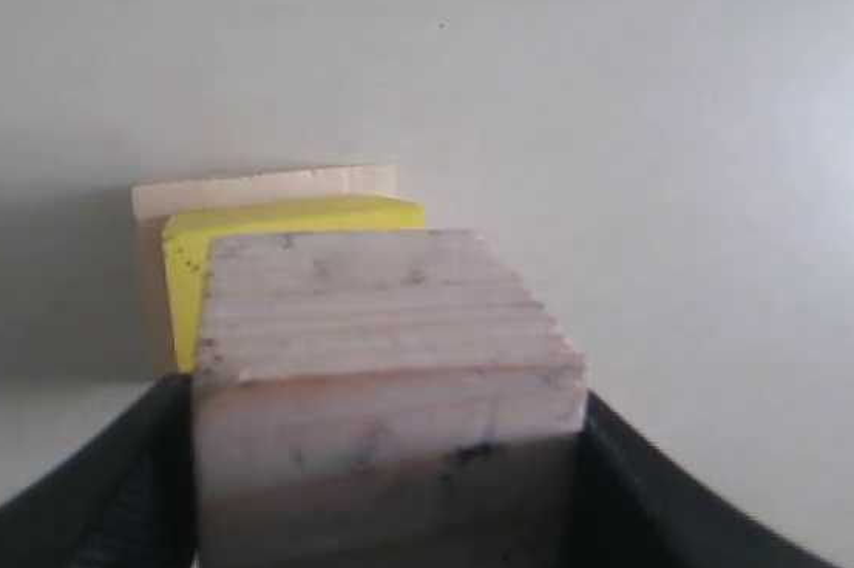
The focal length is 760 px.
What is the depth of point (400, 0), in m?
0.31
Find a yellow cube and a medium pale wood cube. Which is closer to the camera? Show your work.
Yellow cube: at (187, 233), depth ≈ 16.5 cm
Medium pale wood cube: at (391, 395), depth ≈ 9.2 cm
Comparison: 9.2 < 16.5
Closer to the camera: medium pale wood cube
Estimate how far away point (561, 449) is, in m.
0.10
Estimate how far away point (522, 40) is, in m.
0.33
